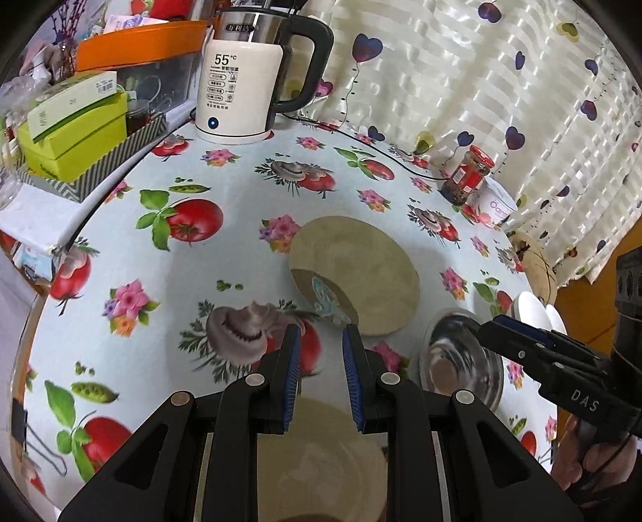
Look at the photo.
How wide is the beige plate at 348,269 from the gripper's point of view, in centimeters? 14.7 cm
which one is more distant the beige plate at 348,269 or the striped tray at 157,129 The striped tray
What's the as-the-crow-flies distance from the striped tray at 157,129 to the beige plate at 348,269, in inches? 15.9 in
